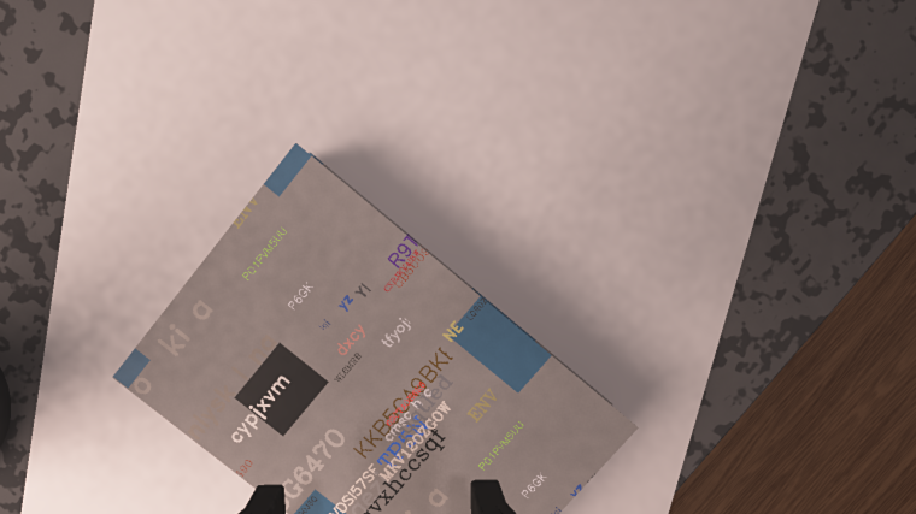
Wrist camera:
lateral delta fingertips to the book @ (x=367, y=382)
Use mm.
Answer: left: 10 millimetres
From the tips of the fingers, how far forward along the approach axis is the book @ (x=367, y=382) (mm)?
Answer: 95 millimetres
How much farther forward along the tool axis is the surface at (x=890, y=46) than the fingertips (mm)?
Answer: 126 millimetres
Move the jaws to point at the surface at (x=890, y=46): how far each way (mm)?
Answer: right: 239 millimetres, up: 165 millimetres
